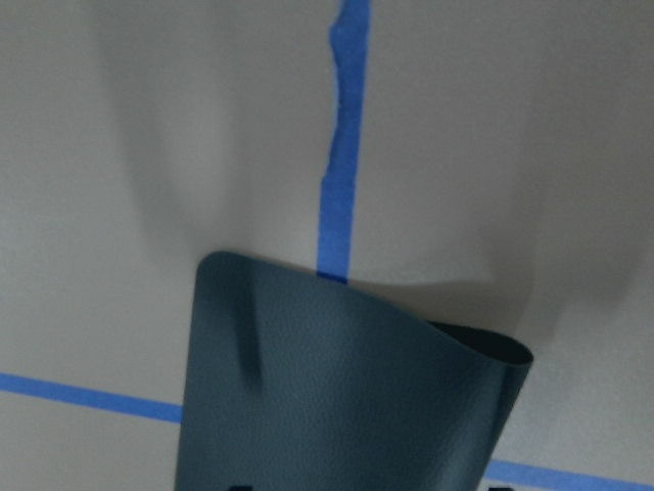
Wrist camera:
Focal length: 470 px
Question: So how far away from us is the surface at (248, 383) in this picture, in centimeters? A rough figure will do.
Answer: 17 centimeters

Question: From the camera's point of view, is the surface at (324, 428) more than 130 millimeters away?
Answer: Yes

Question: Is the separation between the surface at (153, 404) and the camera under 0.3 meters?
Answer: Yes

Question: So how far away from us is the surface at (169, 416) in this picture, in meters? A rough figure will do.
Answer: 0.19 meters

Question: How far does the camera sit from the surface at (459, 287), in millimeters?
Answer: 142 millimeters

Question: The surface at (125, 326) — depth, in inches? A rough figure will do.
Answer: 7 inches

